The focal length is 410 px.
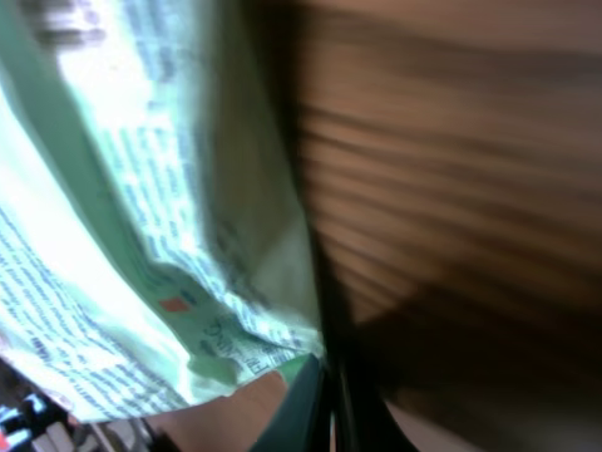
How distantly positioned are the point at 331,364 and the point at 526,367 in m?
0.042

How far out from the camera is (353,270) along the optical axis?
0.079 meters

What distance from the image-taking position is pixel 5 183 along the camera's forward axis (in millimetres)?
76

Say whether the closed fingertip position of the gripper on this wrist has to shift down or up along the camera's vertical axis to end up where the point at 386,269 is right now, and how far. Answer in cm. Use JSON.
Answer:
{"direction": "up", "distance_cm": 2.7}

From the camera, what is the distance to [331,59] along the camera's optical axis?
0.062 metres

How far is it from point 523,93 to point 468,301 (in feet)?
0.107

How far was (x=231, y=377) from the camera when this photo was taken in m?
0.091

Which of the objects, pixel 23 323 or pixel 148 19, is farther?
pixel 23 323

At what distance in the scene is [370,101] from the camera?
0.197 feet

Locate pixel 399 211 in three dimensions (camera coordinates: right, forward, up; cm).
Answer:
(1.6, 6.5, 0.2)

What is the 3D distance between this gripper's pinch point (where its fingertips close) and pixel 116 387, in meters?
0.052

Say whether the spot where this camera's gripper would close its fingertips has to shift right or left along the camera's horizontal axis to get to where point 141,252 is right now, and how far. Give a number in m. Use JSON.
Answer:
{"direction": "left", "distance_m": 0.038}

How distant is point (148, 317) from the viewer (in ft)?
0.275

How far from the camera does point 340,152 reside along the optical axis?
6.9cm

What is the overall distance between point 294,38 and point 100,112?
0.033 meters

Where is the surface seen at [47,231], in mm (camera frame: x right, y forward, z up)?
(-47, 79, -1)

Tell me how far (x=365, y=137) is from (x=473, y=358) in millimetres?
41

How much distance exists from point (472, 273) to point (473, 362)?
0.018 meters

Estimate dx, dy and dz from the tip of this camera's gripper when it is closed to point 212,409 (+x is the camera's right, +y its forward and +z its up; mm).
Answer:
(-51, 113, -58)

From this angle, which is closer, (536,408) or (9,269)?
(536,408)

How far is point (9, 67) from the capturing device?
65 millimetres

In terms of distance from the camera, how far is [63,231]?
0.256 ft

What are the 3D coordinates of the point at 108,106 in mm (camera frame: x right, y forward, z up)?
(-30, 67, 19)

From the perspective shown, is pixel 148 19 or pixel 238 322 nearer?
pixel 148 19
